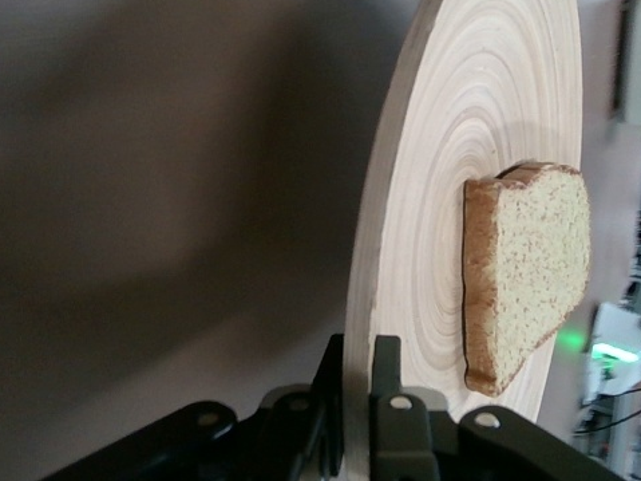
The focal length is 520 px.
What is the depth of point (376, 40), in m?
0.28
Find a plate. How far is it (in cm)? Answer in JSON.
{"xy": [478, 129], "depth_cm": 25.5}
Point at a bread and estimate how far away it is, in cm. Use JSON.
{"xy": [533, 264], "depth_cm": 28.6}
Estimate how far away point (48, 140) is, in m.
0.15
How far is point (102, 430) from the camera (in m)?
0.17
